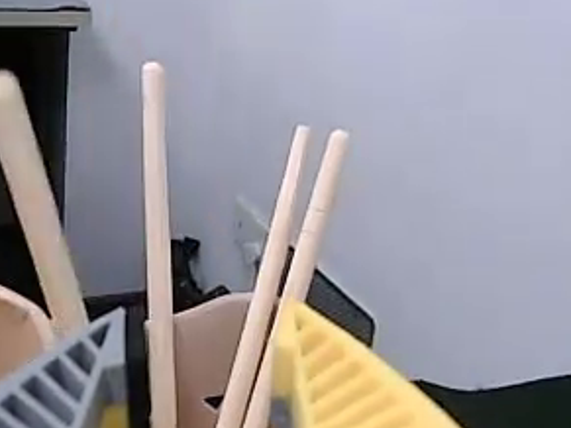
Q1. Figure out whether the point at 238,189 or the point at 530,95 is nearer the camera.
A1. point at 530,95

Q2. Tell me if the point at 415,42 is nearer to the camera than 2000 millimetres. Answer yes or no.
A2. yes

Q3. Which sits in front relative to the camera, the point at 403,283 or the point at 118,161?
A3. point at 403,283

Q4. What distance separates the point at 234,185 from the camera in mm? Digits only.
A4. 1265

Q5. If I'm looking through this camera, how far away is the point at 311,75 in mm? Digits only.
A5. 1107

